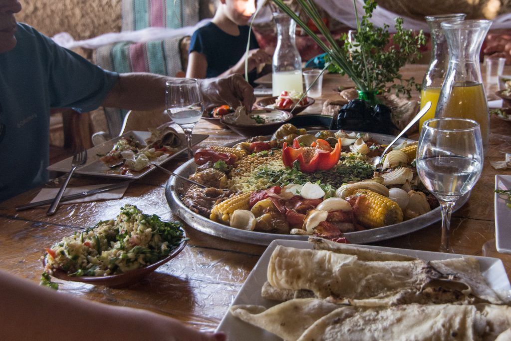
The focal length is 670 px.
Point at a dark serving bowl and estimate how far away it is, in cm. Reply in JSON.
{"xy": [123, 276], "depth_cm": 85.7}
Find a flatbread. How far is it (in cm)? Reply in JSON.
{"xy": [344, 274], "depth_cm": 76.0}
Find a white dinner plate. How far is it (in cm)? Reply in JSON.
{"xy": [108, 146], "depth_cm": 149.9}
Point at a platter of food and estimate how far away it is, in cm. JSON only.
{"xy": [302, 204], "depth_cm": 105.6}
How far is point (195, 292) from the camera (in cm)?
88.8
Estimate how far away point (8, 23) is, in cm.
131.1
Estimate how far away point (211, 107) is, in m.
1.74
